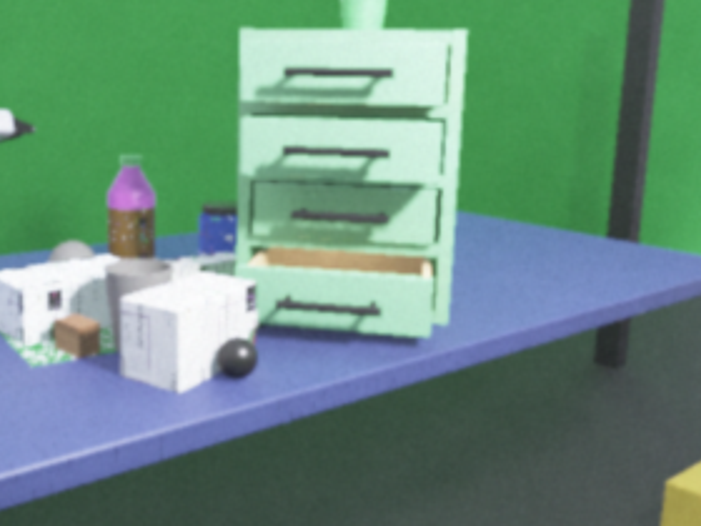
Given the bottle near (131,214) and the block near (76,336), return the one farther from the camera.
bottle
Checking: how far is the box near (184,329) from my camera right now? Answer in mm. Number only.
761
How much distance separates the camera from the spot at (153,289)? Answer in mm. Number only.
819
